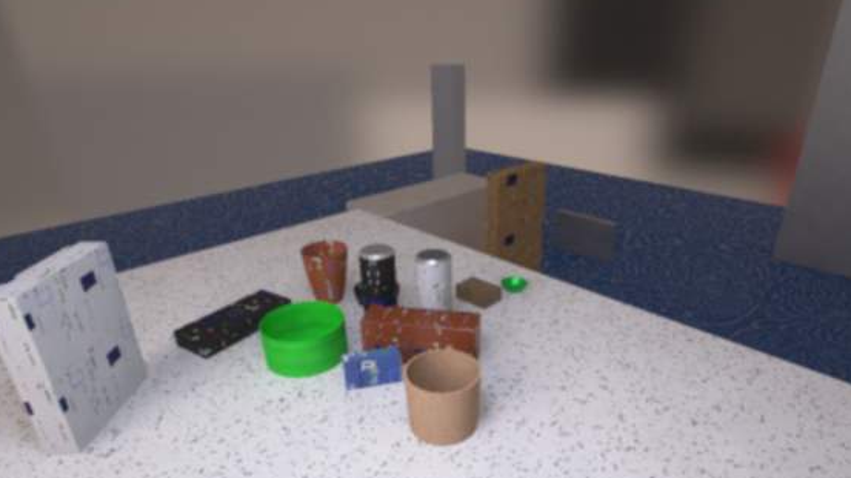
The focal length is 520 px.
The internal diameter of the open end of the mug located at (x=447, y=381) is 8 cm.
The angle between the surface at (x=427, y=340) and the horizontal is 90 deg.
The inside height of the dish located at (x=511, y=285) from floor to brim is 1 cm.
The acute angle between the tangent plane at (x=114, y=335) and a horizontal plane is 90 deg.
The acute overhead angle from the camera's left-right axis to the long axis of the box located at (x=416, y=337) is 13 deg.
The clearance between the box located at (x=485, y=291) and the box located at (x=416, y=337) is 13 cm.
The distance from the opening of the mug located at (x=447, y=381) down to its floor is 7 cm.
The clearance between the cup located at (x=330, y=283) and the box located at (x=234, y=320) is 4 cm.
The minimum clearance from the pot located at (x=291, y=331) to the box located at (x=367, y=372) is 4 cm.
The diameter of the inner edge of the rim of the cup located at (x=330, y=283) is 8 cm.
